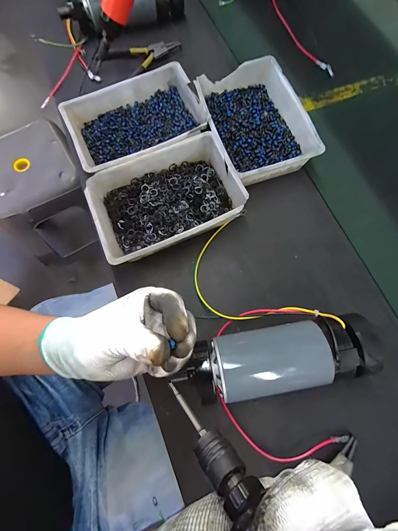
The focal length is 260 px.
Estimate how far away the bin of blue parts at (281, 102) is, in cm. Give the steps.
Endpoints: (239, 65), (291, 173)
Physical span ≈ 19.2 cm
Span in pixels = √((291 - 239)² + (173 - 65)²) = 120 px
Distance from the camera = focal length · physical span / span in pixels = 260 · 19.2 / 120 = 41.6 cm
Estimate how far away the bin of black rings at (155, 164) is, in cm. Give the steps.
Endpoints: (95, 227), (234, 170)
Physical span ≈ 21.8 cm
Span in pixels = √((234 - 95)² + (227 - 170)²) = 150 px
Distance from the camera = focal length · physical span / span in pixels = 260 · 21.8 / 150 = 37.8 cm
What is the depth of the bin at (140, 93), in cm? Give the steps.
Endpoints: (71, 140), (195, 94)
Physical span ≈ 21.3 cm
Span in pixels = √((195 - 71)² + (140 - 94)²) = 132 px
Distance from the camera = focal length · physical span / span in pixels = 260 · 21.3 / 132 = 42.0 cm
